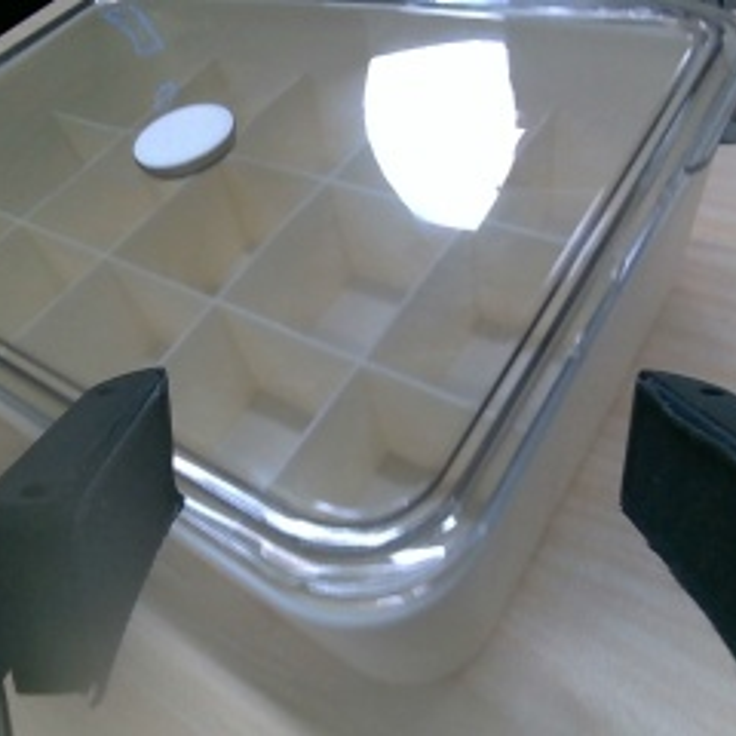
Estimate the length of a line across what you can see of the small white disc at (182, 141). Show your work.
Actual span ≈ 3.4 cm
Opposite edges: (138, 164), (231, 118)
Span in pixels = √((231 - 138)² + (164 - 118)²) = 104 px
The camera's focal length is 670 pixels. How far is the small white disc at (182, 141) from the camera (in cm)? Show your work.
Depth = focal length × actual span / span in pixels = 670 × 3.4 / 104 = 21.9 cm
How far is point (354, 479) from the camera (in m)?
0.203
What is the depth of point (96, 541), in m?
0.071
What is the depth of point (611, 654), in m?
0.170
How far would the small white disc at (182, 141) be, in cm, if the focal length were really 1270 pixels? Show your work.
Depth = focal length × actual span / span in pixels = 1270 × 3.4 / 104 = 41.5 cm
